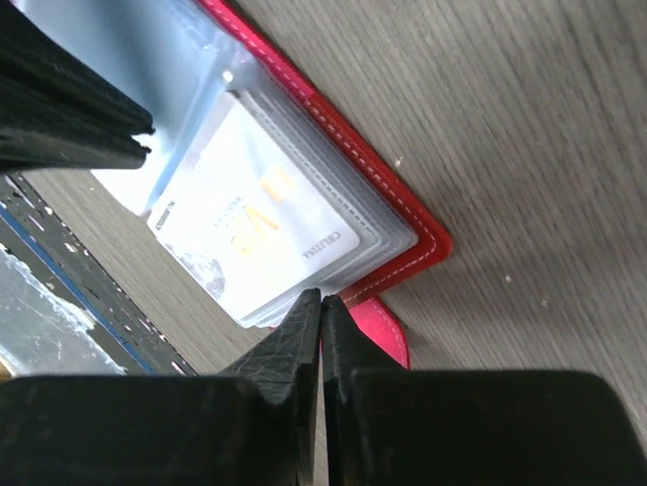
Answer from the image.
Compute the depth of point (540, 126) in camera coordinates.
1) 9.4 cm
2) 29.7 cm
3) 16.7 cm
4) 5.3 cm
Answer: 1
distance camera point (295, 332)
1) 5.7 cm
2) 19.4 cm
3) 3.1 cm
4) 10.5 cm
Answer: 4
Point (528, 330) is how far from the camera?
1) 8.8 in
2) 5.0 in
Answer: 2
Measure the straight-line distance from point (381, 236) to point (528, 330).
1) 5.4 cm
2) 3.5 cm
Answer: 1
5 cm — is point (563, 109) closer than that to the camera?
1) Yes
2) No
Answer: 2
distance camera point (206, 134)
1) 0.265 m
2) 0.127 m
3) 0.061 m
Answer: 2
